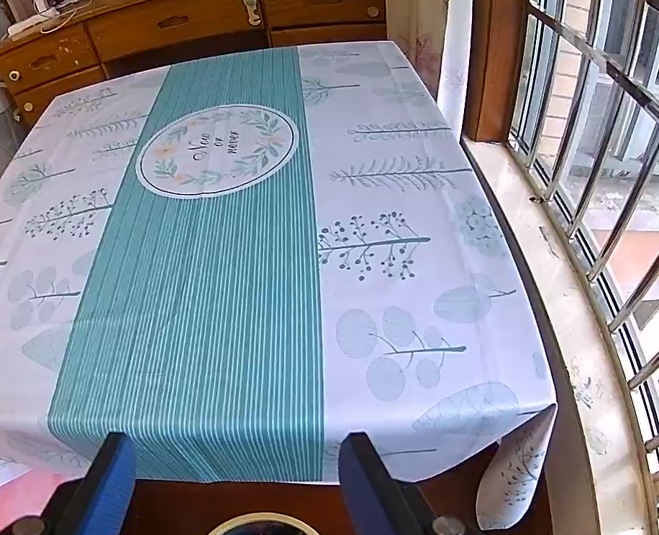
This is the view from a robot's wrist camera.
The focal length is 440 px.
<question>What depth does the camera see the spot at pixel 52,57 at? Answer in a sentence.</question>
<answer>Measured from the camera, the spot at pixel 52,57 is 99.1 cm away.</answer>
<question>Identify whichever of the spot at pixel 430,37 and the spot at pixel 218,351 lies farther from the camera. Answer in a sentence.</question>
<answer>Of the spot at pixel 430,37 and the spot at pixel 218,351, the more remote from the camera is the spot at pixel 430,37.</answer>
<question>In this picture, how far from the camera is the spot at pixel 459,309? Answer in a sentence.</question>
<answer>Relative to the camera, the spot at pixel 459,309 sits at a depth of 35.4 cm.</answer>
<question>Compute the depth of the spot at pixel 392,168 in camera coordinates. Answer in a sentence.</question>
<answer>Seen from the camera, the spot at pixel 392,168 lies at a depth of 47.1 cm.</answer>
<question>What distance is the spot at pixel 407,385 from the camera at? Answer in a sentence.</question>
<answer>The camera is separated from the spot at pixel 407,385 by 31.2 cm.</answer>
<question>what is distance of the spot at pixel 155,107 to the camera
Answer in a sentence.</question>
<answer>The spot at pixel 155,107 sits 59.8 cm from the camera.</answer>
